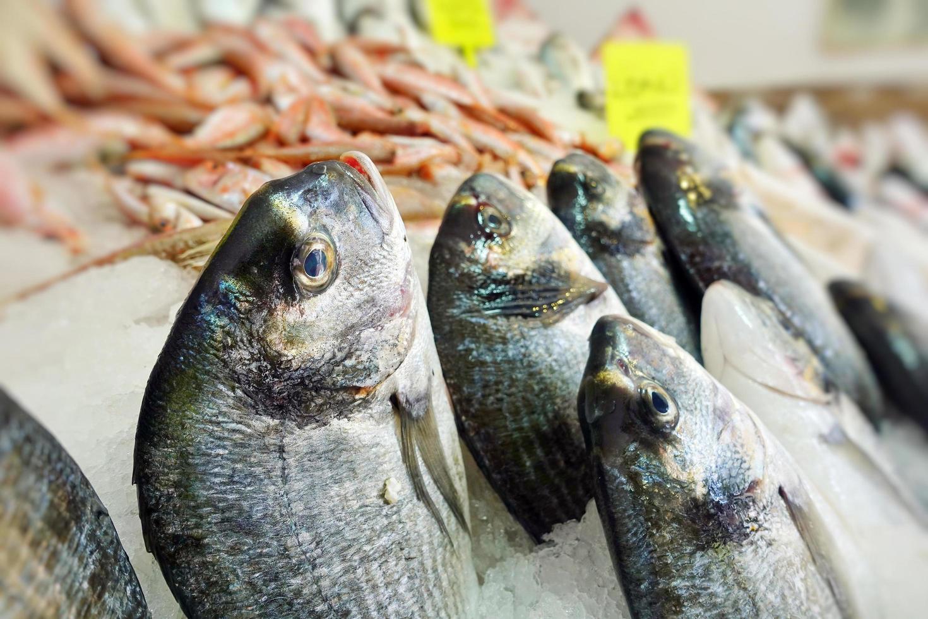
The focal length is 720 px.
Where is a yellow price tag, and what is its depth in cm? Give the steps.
Pixel: (646, 89)
Endpoints: (637, 148), (641, 42)
Apparent size = sqrt((641 - 637)**2 + (148 - 42)**2) = 106 px
Physical size ~ 9.5 cm
Depth = focal length * physical size / apparent size = 720 * 9.5 / 106 = 64.5 cm
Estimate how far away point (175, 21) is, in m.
0.589
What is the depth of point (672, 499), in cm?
29.7
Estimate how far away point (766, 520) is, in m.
0.311
